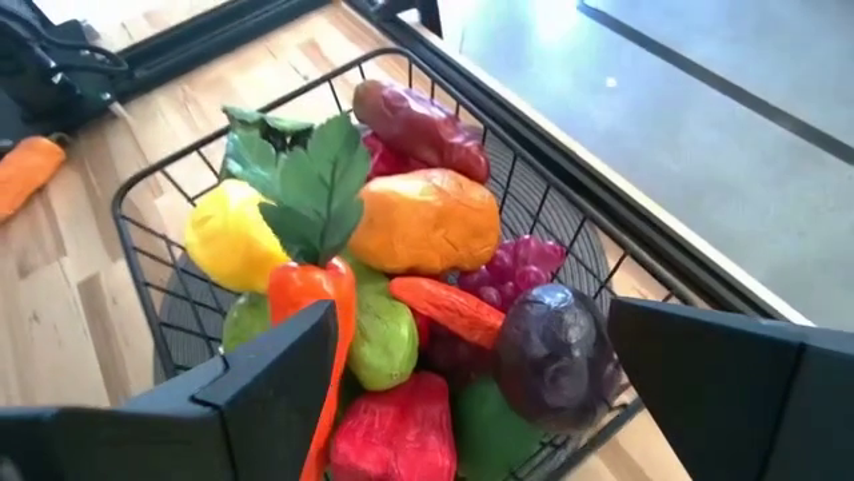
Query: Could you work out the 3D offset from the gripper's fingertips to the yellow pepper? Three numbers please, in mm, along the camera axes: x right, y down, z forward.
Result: (-111, -14, 109)
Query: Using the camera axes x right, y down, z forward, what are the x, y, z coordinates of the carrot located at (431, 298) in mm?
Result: (-2, 30, 227)
